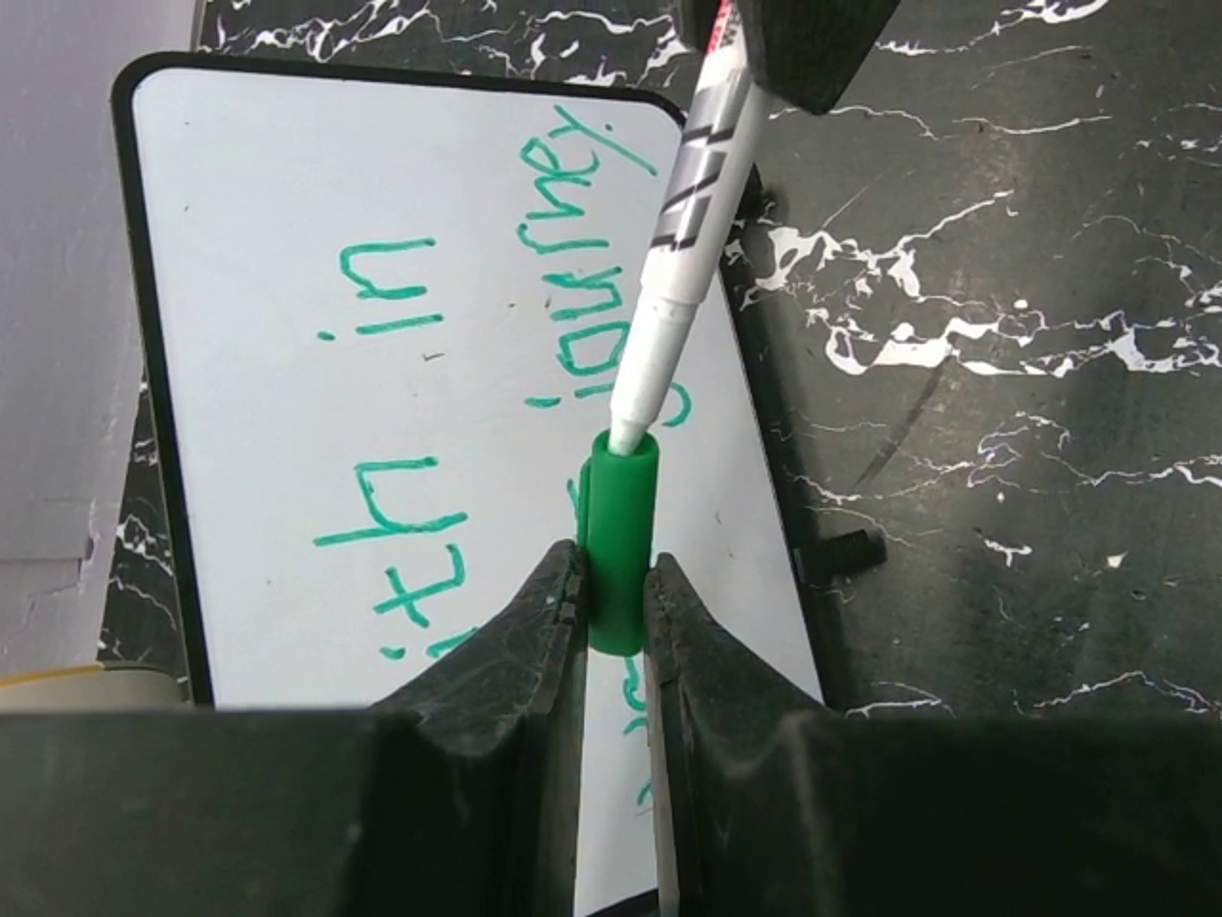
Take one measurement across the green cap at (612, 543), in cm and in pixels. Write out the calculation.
Actual size ~ 1.2 cm
Edges: (580, 541), (652, 547)
Size in the image = sqrt((652 - 580)**2 + (547 - 541)**2) = 72 px
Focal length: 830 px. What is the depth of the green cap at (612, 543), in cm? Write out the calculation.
Depth = focal length * actual size / size in the image = 830 * 1.2 / 72 = 13.8 cm
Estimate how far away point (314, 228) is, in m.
0.267
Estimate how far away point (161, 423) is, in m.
0.235
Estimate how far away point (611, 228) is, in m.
0.317
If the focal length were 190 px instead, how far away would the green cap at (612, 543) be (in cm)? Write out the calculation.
Depth = focal length * actual size / size in the image = 190 * 1.2 / 72 = 3.2 cm
